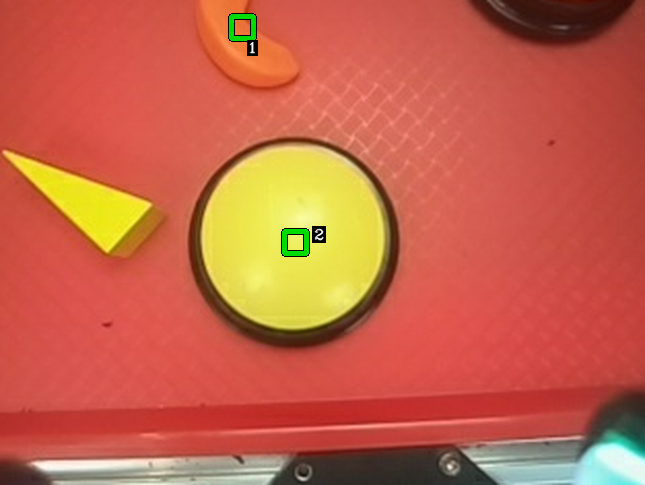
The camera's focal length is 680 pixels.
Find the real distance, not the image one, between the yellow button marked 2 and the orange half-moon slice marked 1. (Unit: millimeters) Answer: About 97 mm
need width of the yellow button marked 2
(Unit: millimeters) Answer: About 80 mm
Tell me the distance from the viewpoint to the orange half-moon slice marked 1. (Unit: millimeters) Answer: About 284 mm
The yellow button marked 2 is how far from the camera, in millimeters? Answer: About 259 mm
